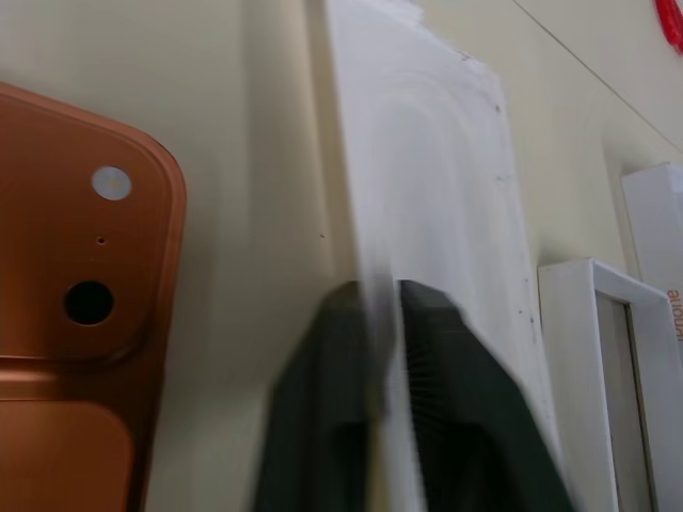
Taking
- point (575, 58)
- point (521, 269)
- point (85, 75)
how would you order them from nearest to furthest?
point (85, 75) → point (521, 269) → point (575, 58)

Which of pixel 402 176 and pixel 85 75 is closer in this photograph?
pixel 85 75

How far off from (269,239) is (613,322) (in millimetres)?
200

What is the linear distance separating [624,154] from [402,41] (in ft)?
0.737

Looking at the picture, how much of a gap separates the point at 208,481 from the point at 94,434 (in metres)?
0.026

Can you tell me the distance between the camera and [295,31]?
0.390ft

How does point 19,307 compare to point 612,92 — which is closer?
point 19,307

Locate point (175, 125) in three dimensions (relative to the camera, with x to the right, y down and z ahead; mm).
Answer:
(-37, -30, 93)

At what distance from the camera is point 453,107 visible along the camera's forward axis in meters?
0.152

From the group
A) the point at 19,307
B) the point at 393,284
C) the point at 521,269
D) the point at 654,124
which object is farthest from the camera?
the point at 654,124

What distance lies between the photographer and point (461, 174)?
0.488 ft

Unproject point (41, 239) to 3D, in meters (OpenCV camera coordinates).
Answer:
(-0.048, -0.003, 0.066)

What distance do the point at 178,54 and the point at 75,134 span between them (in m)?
0.038

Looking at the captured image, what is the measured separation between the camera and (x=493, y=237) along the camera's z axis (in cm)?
15.5

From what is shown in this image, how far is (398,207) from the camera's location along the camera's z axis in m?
0.125

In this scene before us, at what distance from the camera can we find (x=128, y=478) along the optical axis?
0.224ft

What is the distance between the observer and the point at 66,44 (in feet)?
0.274

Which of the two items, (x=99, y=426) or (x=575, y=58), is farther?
(x=575, y=58)

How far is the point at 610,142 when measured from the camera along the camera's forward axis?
27.2cm

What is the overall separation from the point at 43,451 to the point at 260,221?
60mm

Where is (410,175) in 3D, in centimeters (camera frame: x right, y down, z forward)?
(2.1, -2.6, 13.2)

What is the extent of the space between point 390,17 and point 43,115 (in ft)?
0.368

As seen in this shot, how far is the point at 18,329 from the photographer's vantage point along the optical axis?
62 mm
